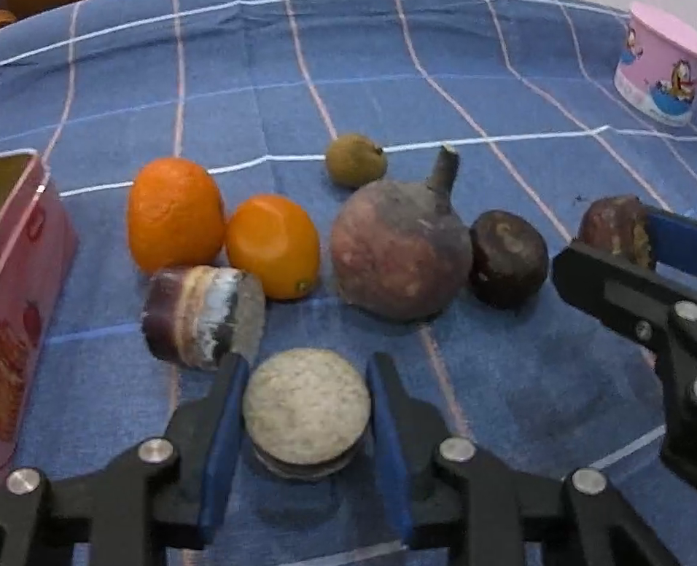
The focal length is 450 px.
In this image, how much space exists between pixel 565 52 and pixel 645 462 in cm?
36.6

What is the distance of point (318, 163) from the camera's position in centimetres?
22.3

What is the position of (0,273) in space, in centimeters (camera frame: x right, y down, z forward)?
(-11.7, -0.1, 11.7)

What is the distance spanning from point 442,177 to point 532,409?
0.084 m

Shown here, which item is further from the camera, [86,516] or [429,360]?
[429,360]

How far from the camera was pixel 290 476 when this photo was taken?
0.111 meters

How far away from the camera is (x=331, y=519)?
0.375ft

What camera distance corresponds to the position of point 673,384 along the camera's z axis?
0.075 metres

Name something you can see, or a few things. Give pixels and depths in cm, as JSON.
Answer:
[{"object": "small brown fruit", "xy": [354, 158], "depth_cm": 19.9}, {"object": "large reddish stemmed fruit", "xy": [400, 256], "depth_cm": 13.5}, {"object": "small dark fruit", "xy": [507, 259], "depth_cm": 15.5}]

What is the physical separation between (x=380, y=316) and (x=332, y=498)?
69mm

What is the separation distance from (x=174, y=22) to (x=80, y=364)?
10.70 inches

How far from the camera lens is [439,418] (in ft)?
0.311

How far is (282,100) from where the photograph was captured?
267 millimetres

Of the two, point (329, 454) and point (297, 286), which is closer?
point (329, 454)

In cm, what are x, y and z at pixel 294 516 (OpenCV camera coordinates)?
(-1.4, 6.7, 11.4)

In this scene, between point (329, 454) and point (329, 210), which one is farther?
point (329, 210)

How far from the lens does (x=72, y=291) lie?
161 mm

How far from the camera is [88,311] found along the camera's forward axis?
6.08 inches
